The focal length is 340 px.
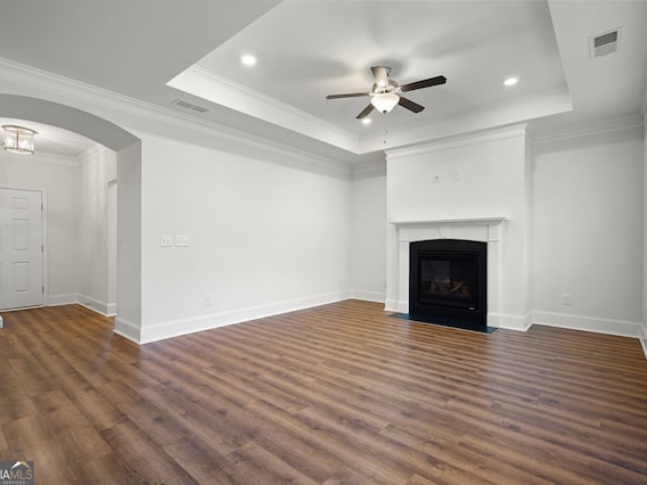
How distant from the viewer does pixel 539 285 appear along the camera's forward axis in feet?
16.0

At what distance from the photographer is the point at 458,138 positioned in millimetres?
5045

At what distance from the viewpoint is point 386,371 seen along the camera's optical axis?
306 centimetres

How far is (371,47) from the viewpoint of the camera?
10.7ft

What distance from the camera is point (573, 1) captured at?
7.35 ft

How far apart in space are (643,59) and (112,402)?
5139 millimetres

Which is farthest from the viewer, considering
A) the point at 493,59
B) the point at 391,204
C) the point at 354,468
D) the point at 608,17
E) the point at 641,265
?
the point at 391,204

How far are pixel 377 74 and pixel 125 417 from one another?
12.3 ft

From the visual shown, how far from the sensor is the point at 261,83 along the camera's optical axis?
4052mm

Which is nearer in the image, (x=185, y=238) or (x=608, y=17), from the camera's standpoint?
(x=608, y=17)

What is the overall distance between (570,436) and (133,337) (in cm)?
429

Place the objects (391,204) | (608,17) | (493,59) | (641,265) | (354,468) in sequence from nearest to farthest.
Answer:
(354,468), (608,17), (493,59), (641,265), (391,204)

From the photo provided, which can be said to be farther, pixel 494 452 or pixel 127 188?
pixel 127 188

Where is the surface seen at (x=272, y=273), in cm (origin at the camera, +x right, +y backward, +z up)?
(-82, -549, -51)

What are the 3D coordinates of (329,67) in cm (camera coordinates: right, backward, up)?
(7, -365, 188)

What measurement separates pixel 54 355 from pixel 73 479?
2.42 m

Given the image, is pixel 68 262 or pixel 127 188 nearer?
pixel 127 188

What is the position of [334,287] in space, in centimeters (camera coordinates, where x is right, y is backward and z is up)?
(21, -670, -89)

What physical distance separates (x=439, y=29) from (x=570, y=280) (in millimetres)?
3781

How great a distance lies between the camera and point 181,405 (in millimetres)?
2441

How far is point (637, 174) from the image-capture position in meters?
4.25

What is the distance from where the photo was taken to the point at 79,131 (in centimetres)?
407

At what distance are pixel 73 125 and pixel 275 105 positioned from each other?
7.79ft
